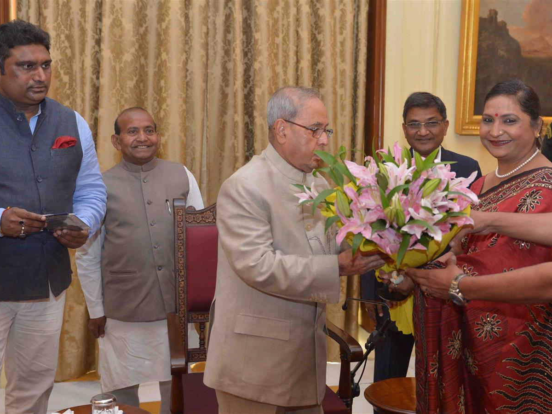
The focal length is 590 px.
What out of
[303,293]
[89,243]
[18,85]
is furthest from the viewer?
[89,243]

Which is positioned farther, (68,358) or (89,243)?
(68,358)

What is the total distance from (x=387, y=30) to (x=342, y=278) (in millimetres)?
2222

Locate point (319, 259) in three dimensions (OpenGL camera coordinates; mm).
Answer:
(164, -197, -2207)

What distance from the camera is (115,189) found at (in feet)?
11.7

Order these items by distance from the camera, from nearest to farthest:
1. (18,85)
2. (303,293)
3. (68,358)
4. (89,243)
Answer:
(303,293)
(18,85)
(89,243)
(68,358)

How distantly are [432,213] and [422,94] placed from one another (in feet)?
6.90

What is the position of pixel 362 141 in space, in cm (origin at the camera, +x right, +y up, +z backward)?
(77, 58, -518)

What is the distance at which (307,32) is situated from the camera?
4.93m

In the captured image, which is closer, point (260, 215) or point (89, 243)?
point (260, 215)

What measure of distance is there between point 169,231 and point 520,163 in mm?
2076

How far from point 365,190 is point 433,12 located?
3775 mm

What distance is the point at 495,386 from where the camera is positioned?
92.0 inches

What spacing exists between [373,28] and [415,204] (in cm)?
359

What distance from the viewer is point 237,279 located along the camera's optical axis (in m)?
2.35

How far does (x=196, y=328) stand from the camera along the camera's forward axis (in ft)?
16.5

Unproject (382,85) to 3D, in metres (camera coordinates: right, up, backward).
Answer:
(0.94, 1.06, -5.12)

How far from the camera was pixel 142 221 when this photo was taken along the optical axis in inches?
141

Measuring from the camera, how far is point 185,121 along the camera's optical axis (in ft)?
15.8

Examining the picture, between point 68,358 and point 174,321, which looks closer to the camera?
point 174,321

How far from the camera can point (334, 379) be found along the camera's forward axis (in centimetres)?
484

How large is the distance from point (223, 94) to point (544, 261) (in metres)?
3.25

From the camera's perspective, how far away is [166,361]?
3.59 m
